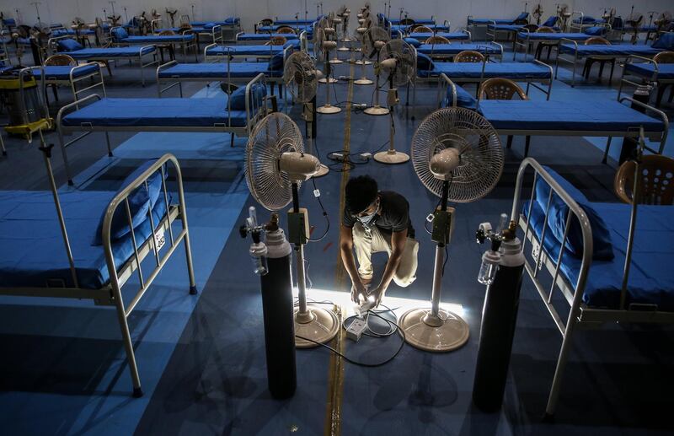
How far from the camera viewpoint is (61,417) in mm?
2359

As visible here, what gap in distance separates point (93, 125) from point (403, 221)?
12.6 feet

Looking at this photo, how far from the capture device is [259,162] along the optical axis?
2.34m

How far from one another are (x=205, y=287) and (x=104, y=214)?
126 centimetres

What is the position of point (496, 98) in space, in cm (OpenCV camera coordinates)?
(201, -151, 615)

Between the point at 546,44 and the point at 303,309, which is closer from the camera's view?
the point at 303,309

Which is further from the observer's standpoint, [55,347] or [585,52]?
[585,52]

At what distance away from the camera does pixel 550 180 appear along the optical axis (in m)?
2.39

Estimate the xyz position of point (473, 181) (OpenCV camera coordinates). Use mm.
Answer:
(707, -187, 2516)

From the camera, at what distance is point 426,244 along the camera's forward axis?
3.94 meters

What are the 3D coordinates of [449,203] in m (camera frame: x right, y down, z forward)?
(1.08, -0.14, 4.69)

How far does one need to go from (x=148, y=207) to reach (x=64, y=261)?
1.72ft

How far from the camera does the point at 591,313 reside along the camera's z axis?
2117 mm

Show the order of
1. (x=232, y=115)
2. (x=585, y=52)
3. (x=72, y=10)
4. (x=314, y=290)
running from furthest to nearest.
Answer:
1. (x=72, y=10)
2. (x=585, y=52)
3. (x=232, y=115)
4. (x=314, y=290)

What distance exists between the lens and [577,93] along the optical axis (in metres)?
8.89

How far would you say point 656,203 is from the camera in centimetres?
358

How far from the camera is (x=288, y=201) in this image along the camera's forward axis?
2557 millimetres

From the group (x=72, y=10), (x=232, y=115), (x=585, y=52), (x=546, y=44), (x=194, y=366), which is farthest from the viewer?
(x=72, y=10)

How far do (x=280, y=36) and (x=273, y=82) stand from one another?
3.69 metres

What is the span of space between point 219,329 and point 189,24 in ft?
46.2

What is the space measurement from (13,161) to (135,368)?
15.5 feet

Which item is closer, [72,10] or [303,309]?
[303,309]

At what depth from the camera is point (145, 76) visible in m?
11.0
